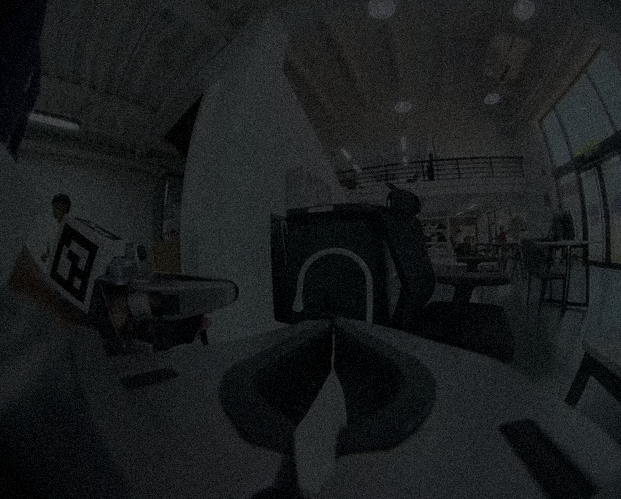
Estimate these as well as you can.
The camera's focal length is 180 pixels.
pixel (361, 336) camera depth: 0.08 m
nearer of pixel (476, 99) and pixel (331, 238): Pixel (331, 238)
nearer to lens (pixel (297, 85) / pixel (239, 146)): Pixel (239, 146)
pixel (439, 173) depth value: 4.43 m
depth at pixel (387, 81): 3.61 m
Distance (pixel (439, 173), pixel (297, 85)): 5.16 m
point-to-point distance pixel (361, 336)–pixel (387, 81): 6.55 m
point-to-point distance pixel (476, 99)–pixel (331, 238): 6.95 m
